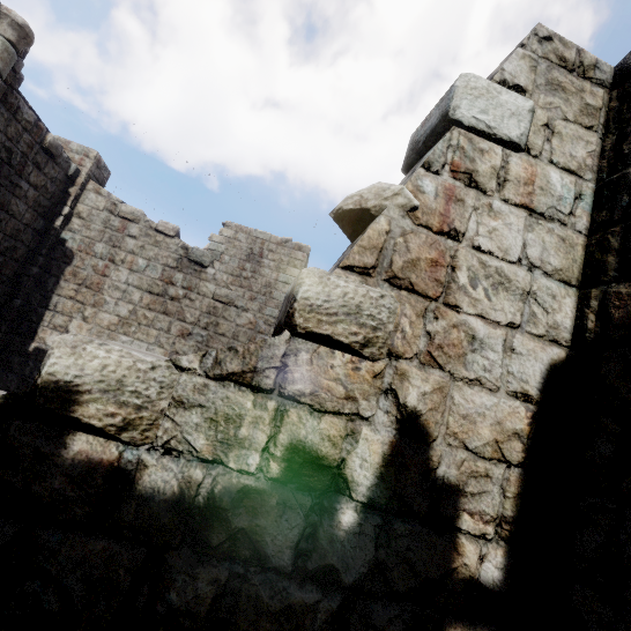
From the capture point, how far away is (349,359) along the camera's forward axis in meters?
2.39

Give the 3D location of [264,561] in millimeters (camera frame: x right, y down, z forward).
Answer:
(-293, 1391, 2069)

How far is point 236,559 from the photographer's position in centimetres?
203

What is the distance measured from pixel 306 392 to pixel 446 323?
110 centimetres

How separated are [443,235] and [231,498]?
224 cm

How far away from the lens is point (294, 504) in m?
2.16

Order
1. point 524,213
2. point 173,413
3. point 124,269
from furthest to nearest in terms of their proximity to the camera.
point 124,269
point 524,213
point 173,413

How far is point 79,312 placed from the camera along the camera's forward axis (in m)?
10.4

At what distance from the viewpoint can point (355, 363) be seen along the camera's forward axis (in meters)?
2.40

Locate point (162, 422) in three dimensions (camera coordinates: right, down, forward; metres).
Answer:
(-0.87, 0.61, 2.05)

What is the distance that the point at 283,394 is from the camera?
2.25m

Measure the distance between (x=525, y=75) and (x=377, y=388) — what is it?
2.91 metres

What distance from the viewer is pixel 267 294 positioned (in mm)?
16554

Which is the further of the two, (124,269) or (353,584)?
(124,269)

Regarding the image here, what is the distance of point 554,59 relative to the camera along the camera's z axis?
3282 mm

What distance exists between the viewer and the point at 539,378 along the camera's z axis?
2.72 meters

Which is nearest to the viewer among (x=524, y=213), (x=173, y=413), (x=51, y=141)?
(x=173, y=413)

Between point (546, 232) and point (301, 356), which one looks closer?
point (301, 356)

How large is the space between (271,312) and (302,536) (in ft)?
47.2

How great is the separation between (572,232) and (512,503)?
2.09 m

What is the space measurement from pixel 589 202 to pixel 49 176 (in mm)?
11930

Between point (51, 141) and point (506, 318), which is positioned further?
point (51, 141)

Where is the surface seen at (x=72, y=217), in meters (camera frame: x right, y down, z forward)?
(-7.33, -2.94, 10.84)
